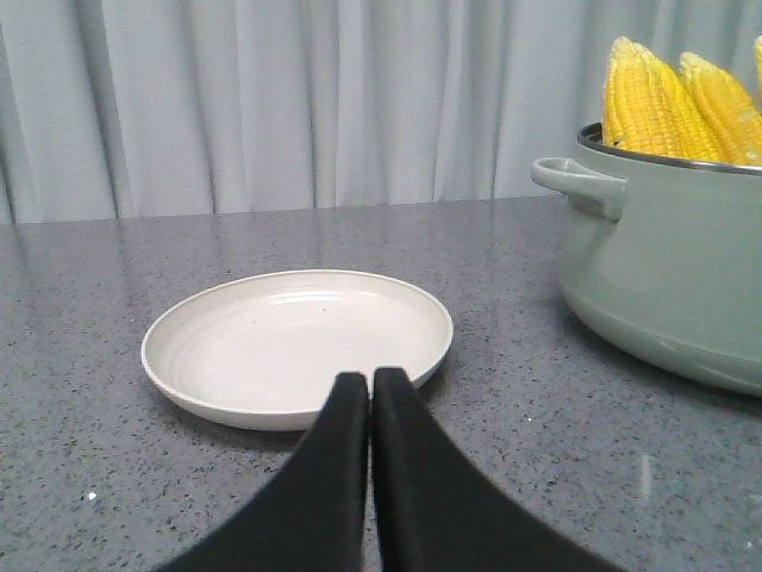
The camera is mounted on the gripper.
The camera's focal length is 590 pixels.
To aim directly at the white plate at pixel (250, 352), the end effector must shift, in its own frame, down.
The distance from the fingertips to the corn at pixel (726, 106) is 439 mm.
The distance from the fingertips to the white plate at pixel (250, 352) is 292 mm.
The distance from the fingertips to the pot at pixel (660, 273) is 268 mm.
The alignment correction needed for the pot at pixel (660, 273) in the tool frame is 166 mm to the right and 56 mm down.
